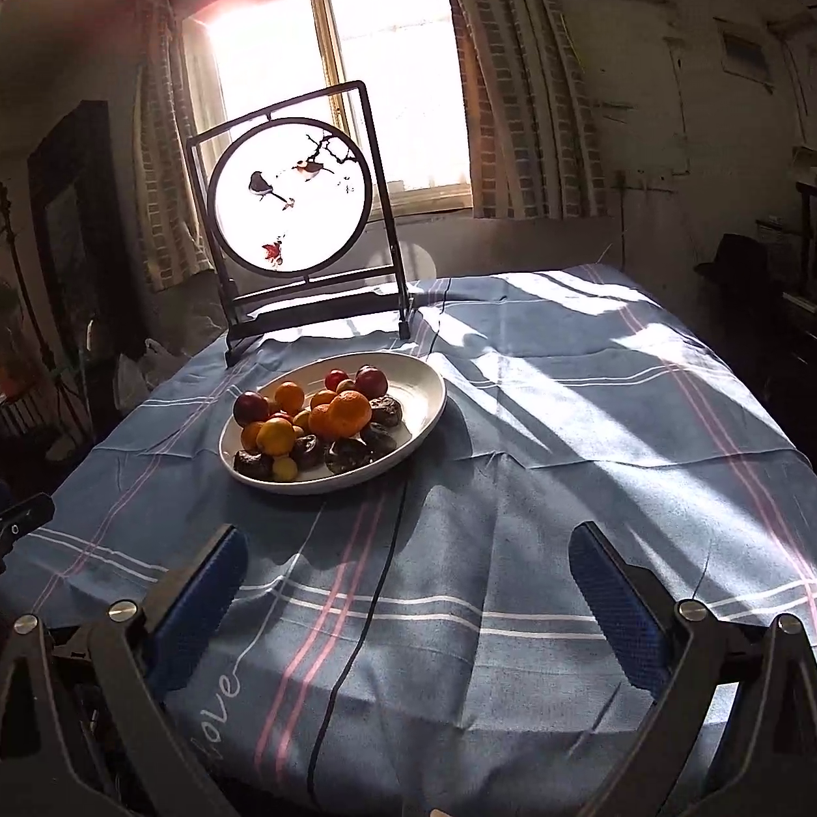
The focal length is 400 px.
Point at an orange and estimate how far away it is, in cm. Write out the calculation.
Pixel: (350, 409)
Edges: (331, 428), (365, 397)
Span in the image = √((365 - 331)² + (428 - 397)²) = 46 px
Physical span ≈ 4.3 cm
Depth = focal length · physical span / span in the image = 400 · 4.3 / 46 = 37.4 cm
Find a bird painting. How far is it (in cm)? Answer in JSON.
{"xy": [256, 186], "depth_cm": 59.7}
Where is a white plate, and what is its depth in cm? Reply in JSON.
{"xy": [419, 389], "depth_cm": 47.0}
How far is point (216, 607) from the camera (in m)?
0.083
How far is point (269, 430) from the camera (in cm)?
36.8
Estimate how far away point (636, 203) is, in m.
1.066
